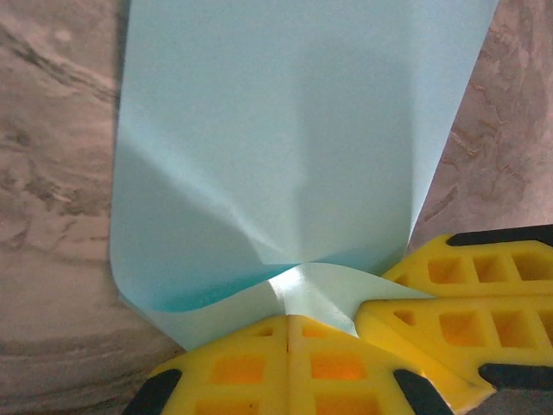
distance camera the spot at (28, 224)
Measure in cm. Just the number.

4.9

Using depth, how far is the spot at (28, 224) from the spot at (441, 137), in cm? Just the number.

11.9

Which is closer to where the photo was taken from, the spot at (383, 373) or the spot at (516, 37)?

spot at (383, 373)

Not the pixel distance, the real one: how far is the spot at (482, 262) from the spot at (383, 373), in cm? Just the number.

6.3

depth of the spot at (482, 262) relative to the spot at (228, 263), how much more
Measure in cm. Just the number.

3.3

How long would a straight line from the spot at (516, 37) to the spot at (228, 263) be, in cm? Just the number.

14.4

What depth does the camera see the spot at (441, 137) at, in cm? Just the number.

11.7

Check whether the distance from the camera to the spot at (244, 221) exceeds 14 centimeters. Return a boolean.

False

